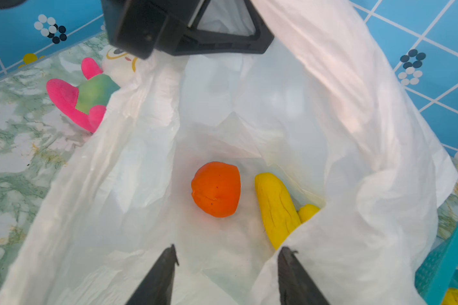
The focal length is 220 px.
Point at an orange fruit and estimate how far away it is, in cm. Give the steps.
Location: (216, 183)
Endpoints: (192, 189), (240, 189)
Size in pixels = 240 - 192 = 48 px
True size ≈ 6.8 cm
Distance = focal length · true size / size in pixels = 220 · 6.8 / 48 = 31.2 cm
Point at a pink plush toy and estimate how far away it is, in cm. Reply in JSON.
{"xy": [83, 101], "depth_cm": 34.6}
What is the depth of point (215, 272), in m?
0.28
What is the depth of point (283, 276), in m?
0.08
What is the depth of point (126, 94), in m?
0.13
